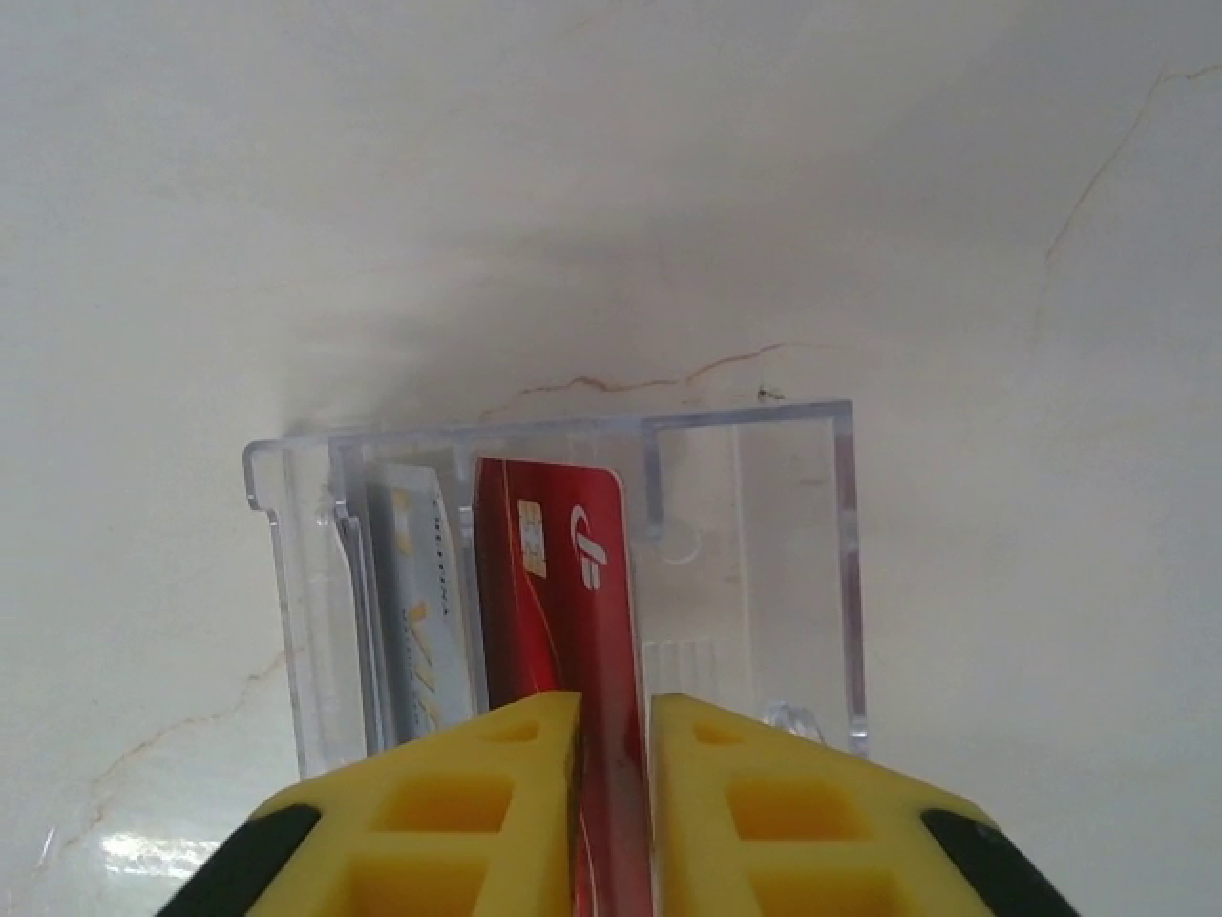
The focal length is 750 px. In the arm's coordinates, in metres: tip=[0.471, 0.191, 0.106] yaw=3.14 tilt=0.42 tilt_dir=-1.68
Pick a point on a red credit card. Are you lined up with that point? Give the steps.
Red credit card: at (548, 520)
Going straight down, the gripper lands at: (618, 726)
Gap right in the image ≈ -0.009 m
Gap up in the image ≈ 0.025 m
Image right, in the arm's axes = (cos(yaw), sin(yaw)) = (cos(3.14), sin(3.14)) = (-1.000, 0.002)
Image up, in the arm's axes = (-sin(yaw), cos(yaw)) = (-0.002, -1.000)
Move = gap right * image right + gap up * image up = -0.009 * (-1.000, 0.002) + 0.025 * (-0.002, -1.000) = (0.009, -0.025) m
Target = tip + move = (0.471, 0.191) + (0.009, -0.025) = (0.480, 0.166) m
Distance to move = sqrt(0.009^2 + (-0.025)^2) = 0.027 m
Lined up (within 0.02 m)? 0.027 >= 0.02, so no
